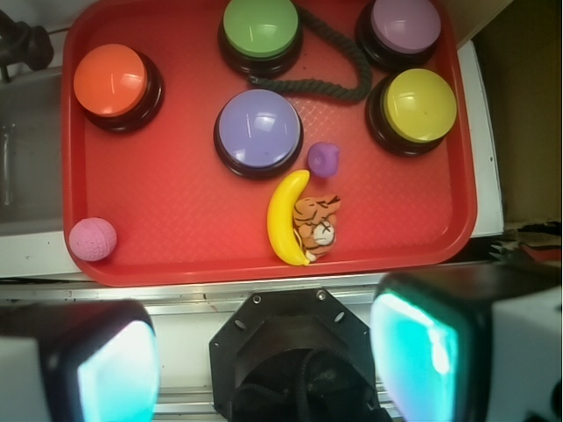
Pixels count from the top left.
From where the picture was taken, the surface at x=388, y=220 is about 288 millimetres away.
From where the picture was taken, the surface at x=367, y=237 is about 287 millimetres away.
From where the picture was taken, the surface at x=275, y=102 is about 257 millimetres away.
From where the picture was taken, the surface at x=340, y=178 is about 288 millimetres away.
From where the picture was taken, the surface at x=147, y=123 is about 285 millimetres away.
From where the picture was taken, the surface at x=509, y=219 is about 293 millimetres away.
